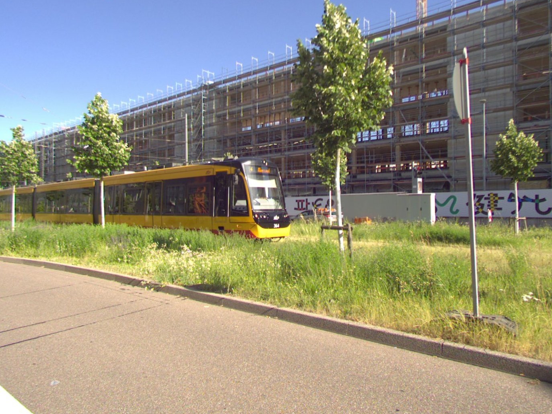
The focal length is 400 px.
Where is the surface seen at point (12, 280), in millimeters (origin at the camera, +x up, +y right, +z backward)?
(-1435, -5318, -7976)

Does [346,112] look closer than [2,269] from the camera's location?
Yes

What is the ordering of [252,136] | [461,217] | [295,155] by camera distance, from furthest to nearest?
[252,136] > [295,155] > [461,217]

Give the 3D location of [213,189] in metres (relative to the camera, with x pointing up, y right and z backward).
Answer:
(0.67, -2.46, -15.80)

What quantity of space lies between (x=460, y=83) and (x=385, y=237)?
14.0m

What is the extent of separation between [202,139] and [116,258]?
52.9 metres

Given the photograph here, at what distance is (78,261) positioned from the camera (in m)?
10.1

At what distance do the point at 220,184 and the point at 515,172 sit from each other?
1418 cm

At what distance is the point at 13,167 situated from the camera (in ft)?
67.1

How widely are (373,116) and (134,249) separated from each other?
244 inches

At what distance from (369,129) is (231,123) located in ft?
172

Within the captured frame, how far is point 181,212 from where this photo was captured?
17.2 meters

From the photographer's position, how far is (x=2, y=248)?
11.2m

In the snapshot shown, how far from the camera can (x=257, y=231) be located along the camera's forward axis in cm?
1554

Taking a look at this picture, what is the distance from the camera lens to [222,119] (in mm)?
63401

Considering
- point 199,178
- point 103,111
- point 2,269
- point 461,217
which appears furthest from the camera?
point 461,217

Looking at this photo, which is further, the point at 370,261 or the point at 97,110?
the point at 97,110

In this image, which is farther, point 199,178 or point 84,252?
point 199,178

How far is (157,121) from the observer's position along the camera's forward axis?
76579 millimetres

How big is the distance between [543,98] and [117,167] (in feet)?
137

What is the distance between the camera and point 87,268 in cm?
863

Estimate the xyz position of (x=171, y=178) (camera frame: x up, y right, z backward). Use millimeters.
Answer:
(1257, -4627, -17693)

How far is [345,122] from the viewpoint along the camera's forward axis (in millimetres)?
7733
